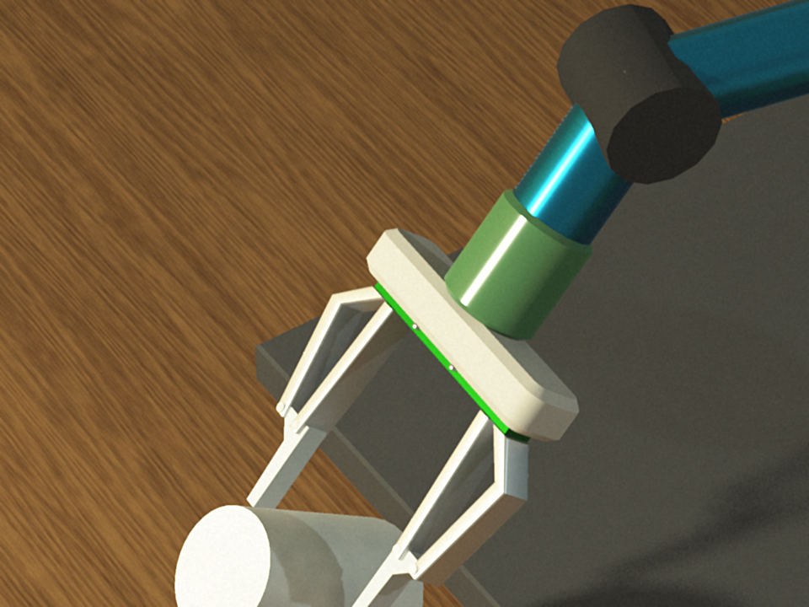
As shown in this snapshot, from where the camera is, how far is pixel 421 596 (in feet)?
5.465

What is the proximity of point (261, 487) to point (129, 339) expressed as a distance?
154.5 centimetres

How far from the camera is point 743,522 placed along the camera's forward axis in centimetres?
186.0

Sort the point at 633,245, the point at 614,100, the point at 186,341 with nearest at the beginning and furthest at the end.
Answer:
the point at 614,100 < the point at 633,245 < the point at 186,341

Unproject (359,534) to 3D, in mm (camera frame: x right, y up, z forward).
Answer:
(-21, -110, 1661)

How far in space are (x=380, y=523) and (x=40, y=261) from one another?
5.397 feet

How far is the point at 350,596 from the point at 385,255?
161 millimetres

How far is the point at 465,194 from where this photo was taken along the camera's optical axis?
132.23 inches

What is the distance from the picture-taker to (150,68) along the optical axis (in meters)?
3.487

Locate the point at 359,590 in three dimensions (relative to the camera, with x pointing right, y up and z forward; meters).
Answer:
(-0.021, -0.135, 1.642)

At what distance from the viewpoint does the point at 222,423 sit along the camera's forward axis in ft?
10.307

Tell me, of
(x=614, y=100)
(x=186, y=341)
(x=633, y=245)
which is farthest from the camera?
(x=186, y=341)

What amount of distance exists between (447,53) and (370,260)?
1.866 metres

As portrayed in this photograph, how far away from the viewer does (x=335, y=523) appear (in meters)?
1.659

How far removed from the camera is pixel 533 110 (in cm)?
344.5

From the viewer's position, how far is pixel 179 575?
165.1 centimetres

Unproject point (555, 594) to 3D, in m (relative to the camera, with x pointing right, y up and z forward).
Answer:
(0.079, -0.152, 1.824)

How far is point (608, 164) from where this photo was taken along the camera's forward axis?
1.578m

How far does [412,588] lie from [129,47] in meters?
1.909

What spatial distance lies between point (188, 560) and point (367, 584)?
0.281ft

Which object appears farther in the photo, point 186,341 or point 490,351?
point 186,341

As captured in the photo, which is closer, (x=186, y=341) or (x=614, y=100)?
(x=614, y=100)

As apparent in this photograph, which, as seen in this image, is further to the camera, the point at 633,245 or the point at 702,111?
the point at 633,245
